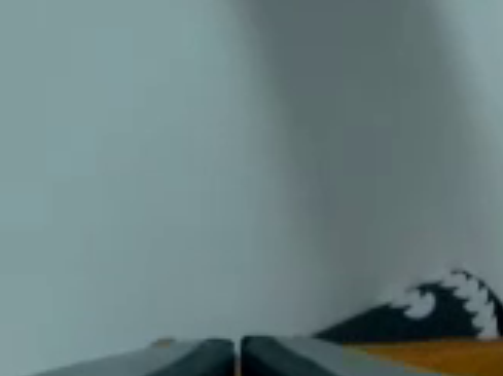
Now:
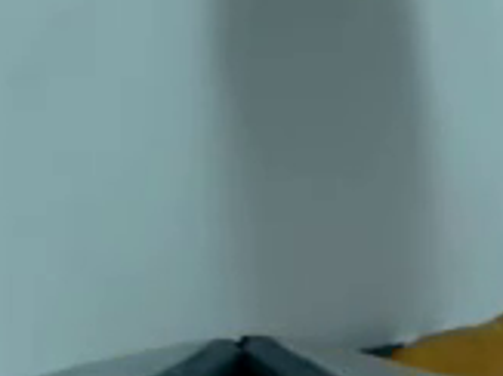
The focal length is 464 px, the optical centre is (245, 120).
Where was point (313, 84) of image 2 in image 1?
[217, 44]
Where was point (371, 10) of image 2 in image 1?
out of view
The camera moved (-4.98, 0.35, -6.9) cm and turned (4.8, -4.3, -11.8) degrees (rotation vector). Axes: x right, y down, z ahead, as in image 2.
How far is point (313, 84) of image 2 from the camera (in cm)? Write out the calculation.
Same point in image 1: (217, 44)
Lens distortion: small
Without the rotation = (217, 44) rotated by (-4.8, 4.3, 11.8) degrees = (264, 83)
Disparity in x = 264 − 313 = -49 px
Pixels from centre = 264 − 245 = 19 px
Depth = (focal length × move right − pixels from centre × move ahead) / disparity = (464 × (-4.98) − 19 × (-6.9)) / (-49) = (-2310.72 − (-131.1)) / (-49) = -2179.62 / (-49) = 44.5 cm
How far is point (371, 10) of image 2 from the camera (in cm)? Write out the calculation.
Same point in image 1: out of view, so can't triangulate
Estimated depth ≈ 45.5 cm
